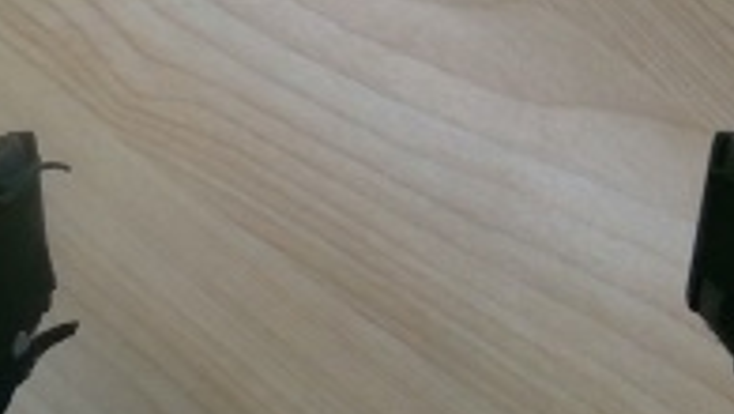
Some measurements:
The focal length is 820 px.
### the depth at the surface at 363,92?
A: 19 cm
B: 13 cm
A

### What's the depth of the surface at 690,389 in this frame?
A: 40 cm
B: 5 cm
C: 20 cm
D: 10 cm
C

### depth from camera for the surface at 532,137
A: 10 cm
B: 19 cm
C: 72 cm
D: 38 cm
B

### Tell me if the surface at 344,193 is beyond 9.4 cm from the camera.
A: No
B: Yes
B

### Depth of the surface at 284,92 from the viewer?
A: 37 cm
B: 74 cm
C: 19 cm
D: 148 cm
C

